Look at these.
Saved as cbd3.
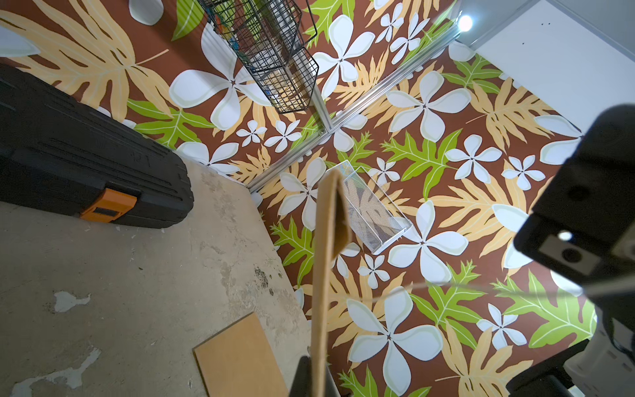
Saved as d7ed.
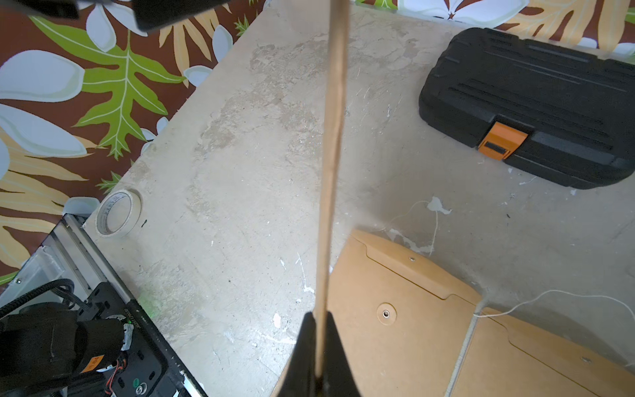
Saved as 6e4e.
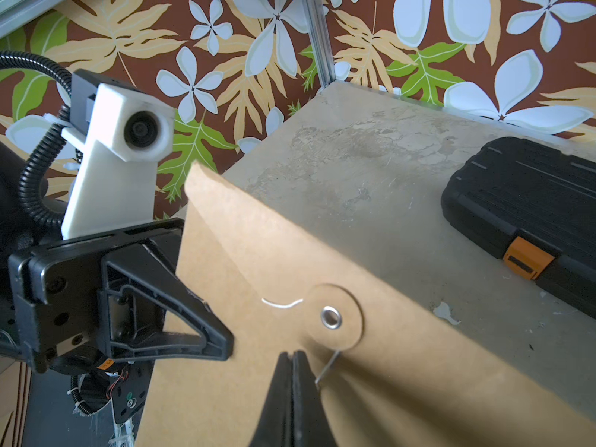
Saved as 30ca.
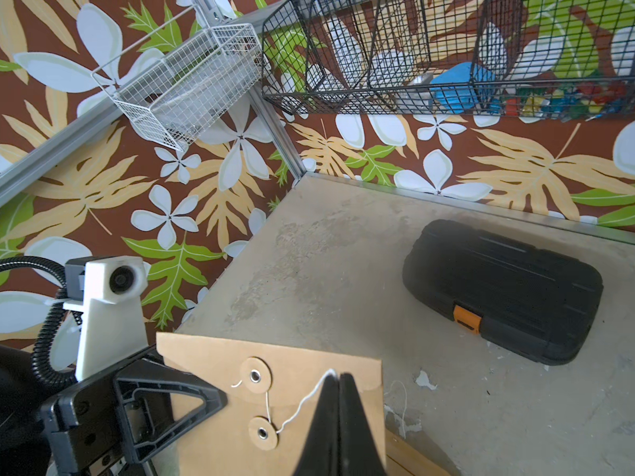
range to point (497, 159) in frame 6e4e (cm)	36
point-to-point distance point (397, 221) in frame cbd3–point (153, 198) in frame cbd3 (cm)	62
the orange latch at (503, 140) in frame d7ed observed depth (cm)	29
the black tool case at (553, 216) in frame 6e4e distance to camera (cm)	30
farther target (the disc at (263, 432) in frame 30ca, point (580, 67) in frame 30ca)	point (580, 67) in frame 30ca
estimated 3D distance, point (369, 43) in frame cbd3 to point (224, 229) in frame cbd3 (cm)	62
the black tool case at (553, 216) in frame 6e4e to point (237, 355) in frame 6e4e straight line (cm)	37
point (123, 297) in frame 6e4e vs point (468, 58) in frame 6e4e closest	point (123, 297) in frame 6e4e
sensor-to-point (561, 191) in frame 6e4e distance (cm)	31
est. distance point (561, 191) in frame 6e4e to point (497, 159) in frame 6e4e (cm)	8
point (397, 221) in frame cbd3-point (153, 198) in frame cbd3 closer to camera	point (153, 198) in frame cbd3
